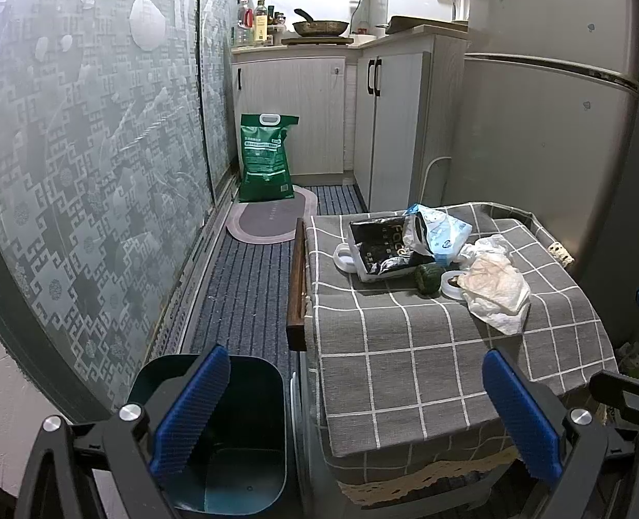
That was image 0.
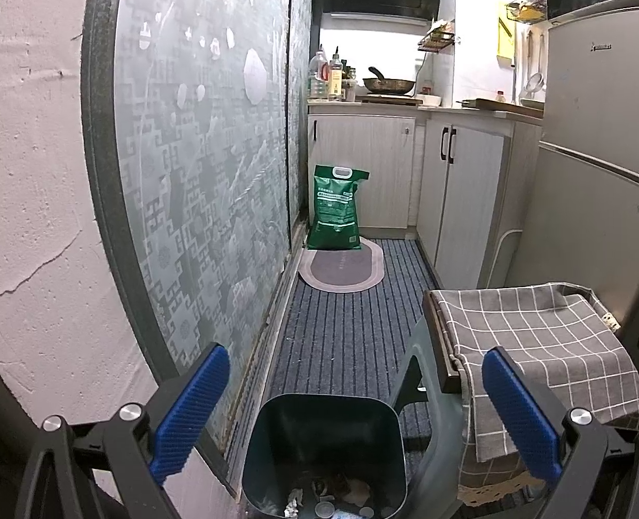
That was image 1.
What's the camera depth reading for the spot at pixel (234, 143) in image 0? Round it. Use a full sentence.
Relative to the camera, the spot at pixel (234, 143) in image 0 sits at a depth of 168 centimeters.
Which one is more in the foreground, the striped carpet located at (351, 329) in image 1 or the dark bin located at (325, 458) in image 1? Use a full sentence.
Weighing the striped carpet located at (351, 329) in image 1 against the dark bin located at (325, 458) in image 1 for camera distance, the nearer is the dark bin.
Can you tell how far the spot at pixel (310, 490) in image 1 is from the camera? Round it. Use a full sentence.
Looking through the camera, the spot at pixel (310, 490) in image 1 is about 55 centimeters away.
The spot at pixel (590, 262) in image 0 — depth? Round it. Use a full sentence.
The photo places the spot at pixel (590, 262) in image 0 at a depth of 29 centimeters.
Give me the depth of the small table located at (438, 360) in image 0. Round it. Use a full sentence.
Measured from the camera, the small table located at (438, 360) in image 0 is 21 centimeters away.
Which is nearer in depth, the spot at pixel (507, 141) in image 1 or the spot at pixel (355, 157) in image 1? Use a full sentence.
The nearer to the camera, of the spot at pixel (507, 141) in image 1 and the spot at pixel (355, 157) in image 1, is the spot at pixel (507, 141) in image 1.
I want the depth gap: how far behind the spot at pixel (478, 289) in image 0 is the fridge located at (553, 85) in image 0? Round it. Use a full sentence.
From the viewpoint, the fridge located at (553, 85) in image 0 is farther than the spot at pixel (478, 289) in image 0 by approximately 5 centimeters.
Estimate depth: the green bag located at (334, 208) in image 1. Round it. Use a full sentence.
By my estimate, the green bag located at (334, 208) in image 1 is 156 centimeters from the camera.
